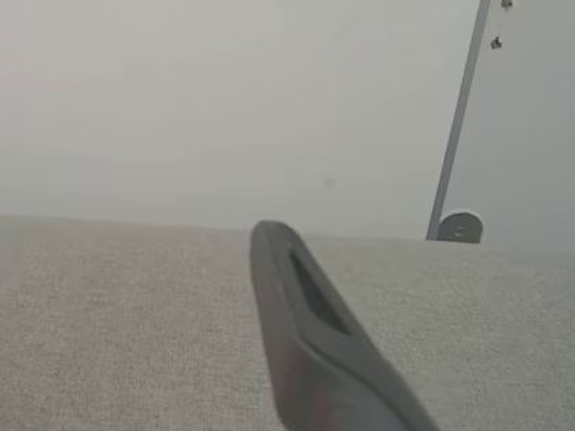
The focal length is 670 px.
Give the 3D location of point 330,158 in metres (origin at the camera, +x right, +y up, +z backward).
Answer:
(0.038, 0.054, -0.648)

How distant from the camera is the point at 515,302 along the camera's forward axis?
426 millimetres

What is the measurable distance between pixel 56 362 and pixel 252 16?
36.7 centimetres

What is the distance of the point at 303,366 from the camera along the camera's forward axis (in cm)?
8.7

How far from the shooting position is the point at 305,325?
8.9cm

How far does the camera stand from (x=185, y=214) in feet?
2.16

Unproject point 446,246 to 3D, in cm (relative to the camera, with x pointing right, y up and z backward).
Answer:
(10.4, -2.0, -50.1)

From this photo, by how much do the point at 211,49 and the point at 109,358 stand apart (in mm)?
342

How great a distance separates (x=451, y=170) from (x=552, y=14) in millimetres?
169

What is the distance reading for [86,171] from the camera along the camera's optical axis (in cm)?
62.3

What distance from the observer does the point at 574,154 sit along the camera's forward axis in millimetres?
737

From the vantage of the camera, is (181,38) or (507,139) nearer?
(181,38)

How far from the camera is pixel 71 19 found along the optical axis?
1.815 ft

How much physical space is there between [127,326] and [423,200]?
402 millimetres

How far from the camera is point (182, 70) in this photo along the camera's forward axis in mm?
589

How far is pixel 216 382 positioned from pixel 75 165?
36.9 cm

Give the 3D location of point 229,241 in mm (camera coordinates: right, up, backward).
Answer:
(-40, -17, -460)

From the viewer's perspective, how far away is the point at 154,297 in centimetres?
37.1
